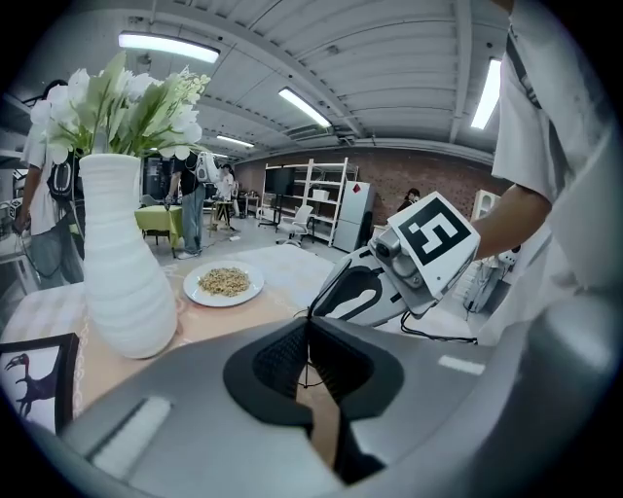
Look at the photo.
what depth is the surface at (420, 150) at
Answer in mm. 2329 mm.
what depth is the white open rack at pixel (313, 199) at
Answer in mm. 3499 mm.
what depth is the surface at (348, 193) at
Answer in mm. 2949 mm.
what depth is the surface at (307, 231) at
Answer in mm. 2964 mm.
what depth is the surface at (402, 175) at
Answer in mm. 2693 mm.
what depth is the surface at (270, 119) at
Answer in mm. 2915 mm.
